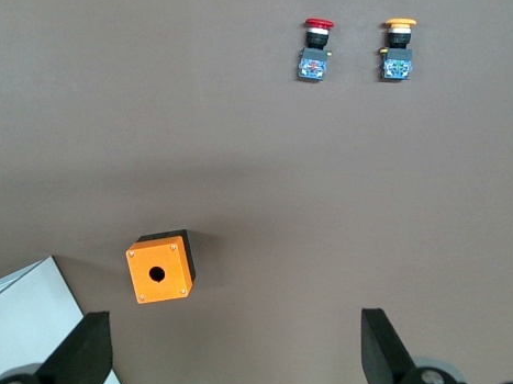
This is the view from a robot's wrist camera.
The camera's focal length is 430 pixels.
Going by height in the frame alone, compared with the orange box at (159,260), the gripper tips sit lower.
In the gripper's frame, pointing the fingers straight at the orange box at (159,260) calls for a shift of 12.5cm left and 11.7cm down.
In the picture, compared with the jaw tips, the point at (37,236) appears higher.
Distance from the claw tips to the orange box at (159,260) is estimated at 43.1cm.
